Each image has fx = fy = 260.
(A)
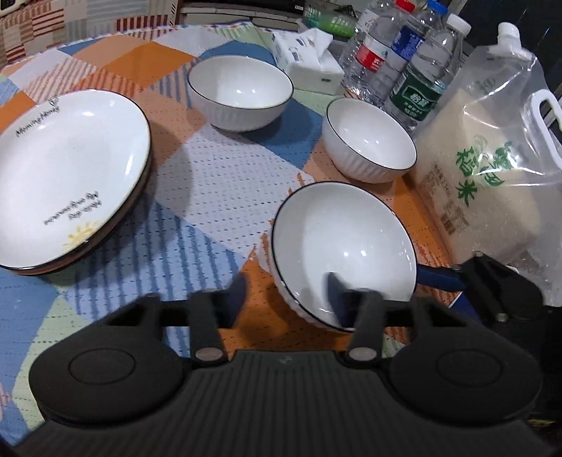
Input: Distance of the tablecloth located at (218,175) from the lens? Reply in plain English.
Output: The picture puts the tablecloth located at (218,175) at a depth of 255 millimeters.
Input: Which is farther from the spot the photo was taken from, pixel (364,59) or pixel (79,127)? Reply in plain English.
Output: Between pixel (364,59) and pixel (79,127), the one lying at greater depth is pixel (364,59).
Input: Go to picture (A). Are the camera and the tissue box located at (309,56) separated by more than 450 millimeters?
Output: no
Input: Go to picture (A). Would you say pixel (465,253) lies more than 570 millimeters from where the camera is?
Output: no
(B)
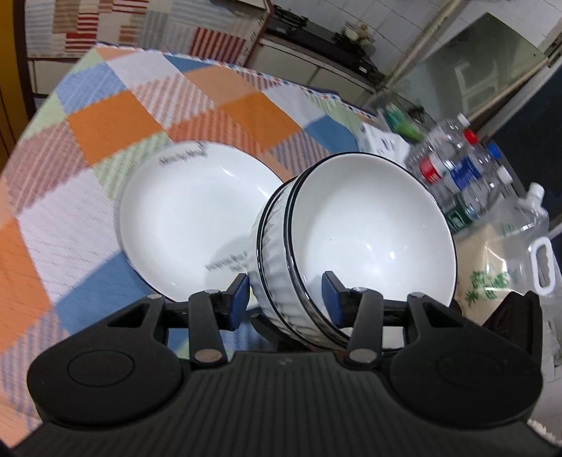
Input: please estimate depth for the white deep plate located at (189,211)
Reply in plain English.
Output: The depth of the white deep plate located at (189,211) is 280 millimeters.
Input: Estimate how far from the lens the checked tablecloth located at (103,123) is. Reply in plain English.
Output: Measured from the camera, the checked tablecloth located at (103,123) is 304 millimeters away.
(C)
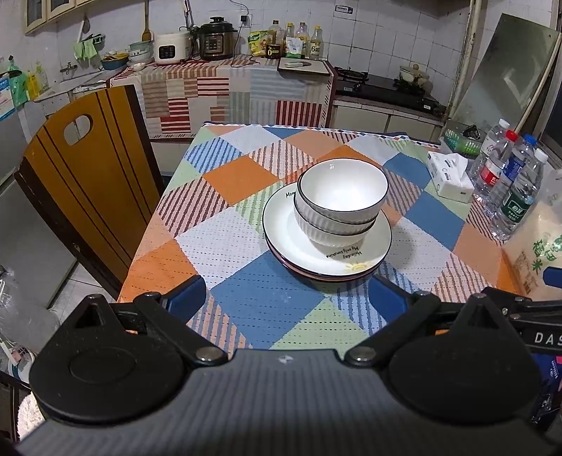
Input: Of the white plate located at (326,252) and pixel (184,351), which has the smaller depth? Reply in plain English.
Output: Of the white plate located at (326,252) and pixel (184,351), the lower depth value goes to pixel (184,351).
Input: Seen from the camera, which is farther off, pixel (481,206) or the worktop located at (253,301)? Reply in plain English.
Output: Given pixel (481,206) and the worktop located at (253,301), the farther one from the lens is pixel (481,206).
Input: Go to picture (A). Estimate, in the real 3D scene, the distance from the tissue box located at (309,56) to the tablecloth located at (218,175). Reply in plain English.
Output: A straight line from the tissue box located at (309,56) to the tablecloth located at (218,175) would be 253 millimeters long.
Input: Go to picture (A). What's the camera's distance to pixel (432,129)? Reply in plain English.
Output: Along the camera's viewing axis, pixel (432,129) is 280 millimeters out.
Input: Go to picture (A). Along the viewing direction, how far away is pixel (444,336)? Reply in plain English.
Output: The depth at pixel (444,336) is 61 millimeters.
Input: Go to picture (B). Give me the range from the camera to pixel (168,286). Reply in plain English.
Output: Pixel (168,286) lies at roughly 216 millimeters from the camera.
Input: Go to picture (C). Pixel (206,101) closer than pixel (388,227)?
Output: no
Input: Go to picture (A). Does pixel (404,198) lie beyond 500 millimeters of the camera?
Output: no
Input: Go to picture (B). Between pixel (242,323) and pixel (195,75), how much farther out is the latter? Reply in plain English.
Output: The distance from the camera to pixel (195,75) exceeds that to pixel (242,323) by 174 millimeters.
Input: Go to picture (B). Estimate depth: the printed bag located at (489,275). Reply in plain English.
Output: The distance between the camera and the printed bag located at (489,275) comes out to 327 millimeters.
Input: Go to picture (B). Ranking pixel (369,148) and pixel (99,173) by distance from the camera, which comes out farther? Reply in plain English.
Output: Ranking pixel (369,148) and pixel (99,173) by depth, the farther comes out as pixel (369,148).
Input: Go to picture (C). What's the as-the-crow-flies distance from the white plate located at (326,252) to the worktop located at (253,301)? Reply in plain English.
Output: The distance separating the white plate located at (326,252) and the worktop located at (253,301) is roughly 128 millimeters.
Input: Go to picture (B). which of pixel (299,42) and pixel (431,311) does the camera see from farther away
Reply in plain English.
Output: Given pixel (299,42) and pixel (431,311), the farther one from the lens is pixel (299,42).
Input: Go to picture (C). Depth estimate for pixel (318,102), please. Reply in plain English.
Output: Along the camera's viewing axis, pixel (318,102) is 1356 millimeters out.
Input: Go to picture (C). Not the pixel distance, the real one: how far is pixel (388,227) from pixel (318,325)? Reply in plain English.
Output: The segment joining pixel (388,227) and pixel (318,325) has a length of 190 millimeters.
